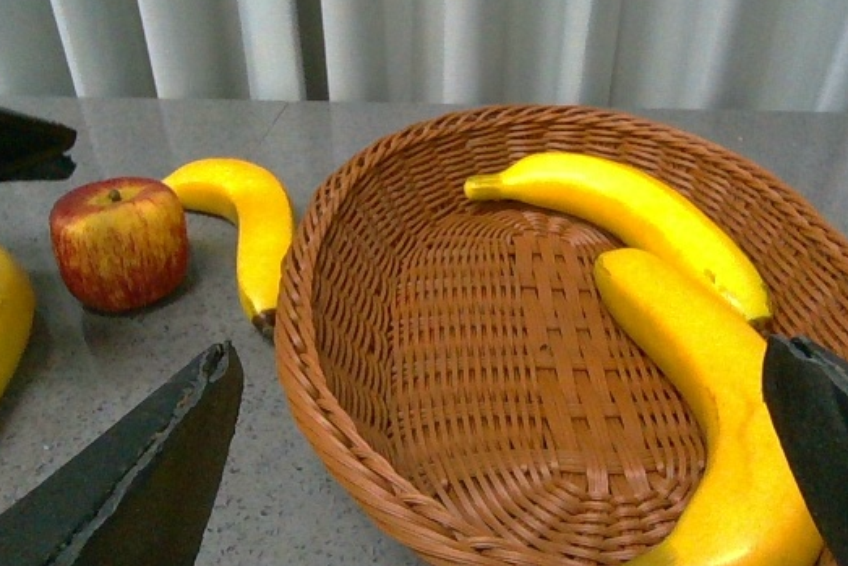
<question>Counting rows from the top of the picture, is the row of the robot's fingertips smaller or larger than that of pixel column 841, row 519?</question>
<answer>Smaller.</answer>
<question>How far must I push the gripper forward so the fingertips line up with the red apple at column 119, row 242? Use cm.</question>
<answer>20.2 centimeters.</answer>
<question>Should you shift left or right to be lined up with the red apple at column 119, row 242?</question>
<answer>Left.</answer>
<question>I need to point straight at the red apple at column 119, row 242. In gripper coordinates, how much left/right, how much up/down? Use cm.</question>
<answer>Left 17.0 centimeters, down 11.0 centimeters.</answer>
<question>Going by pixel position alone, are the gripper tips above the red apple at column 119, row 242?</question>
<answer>No.</answer>
